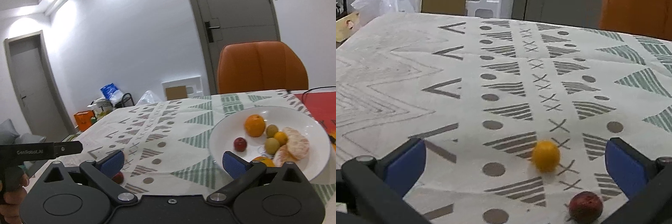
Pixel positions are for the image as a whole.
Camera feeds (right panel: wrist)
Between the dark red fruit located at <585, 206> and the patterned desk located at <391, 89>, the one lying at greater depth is the patterned desk.
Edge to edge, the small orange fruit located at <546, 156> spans 1.0 inches.
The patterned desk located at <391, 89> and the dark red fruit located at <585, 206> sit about 9.1 inches from each other.
